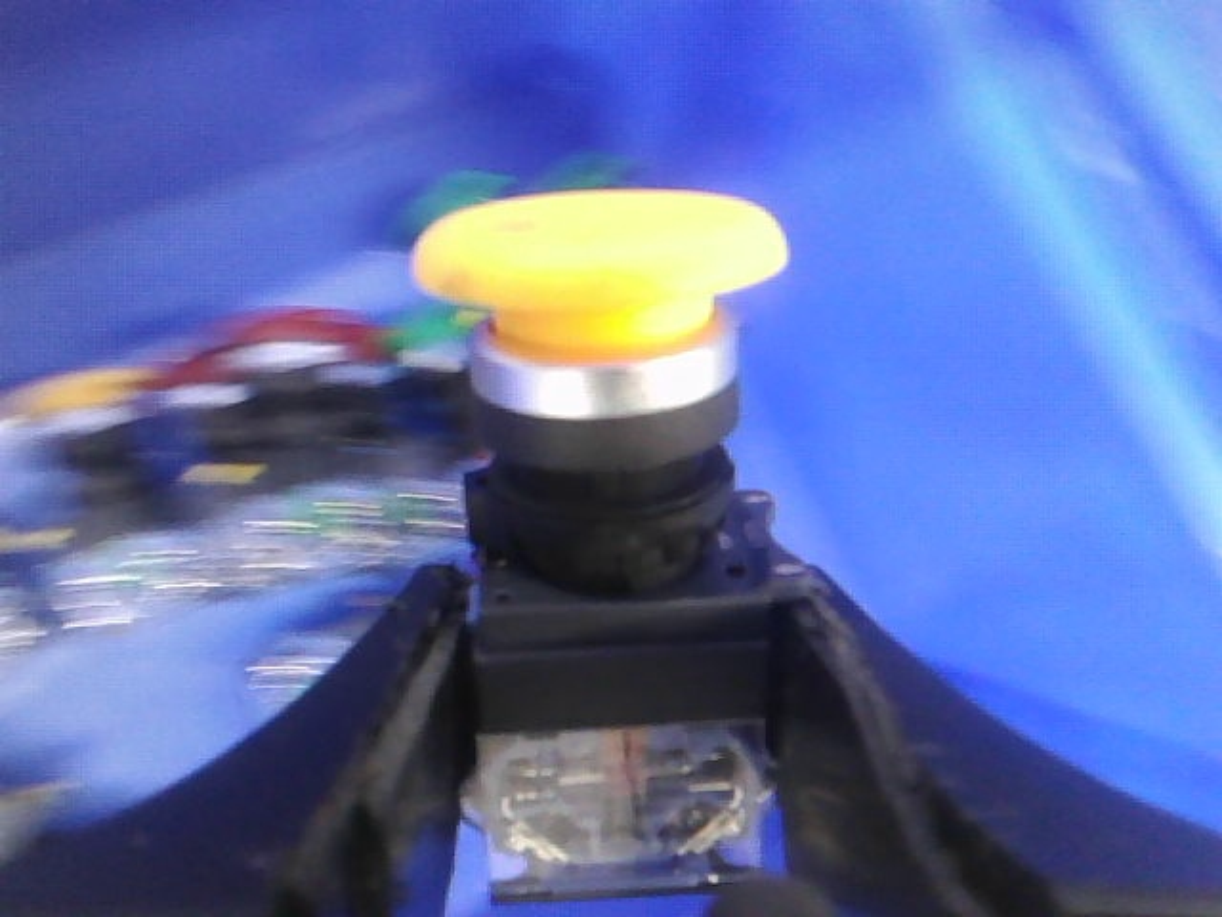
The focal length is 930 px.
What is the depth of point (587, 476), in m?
0.099
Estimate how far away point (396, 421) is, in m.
0.298
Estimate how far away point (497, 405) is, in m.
0.099
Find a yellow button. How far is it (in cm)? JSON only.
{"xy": [587, 276], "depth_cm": 8.9}
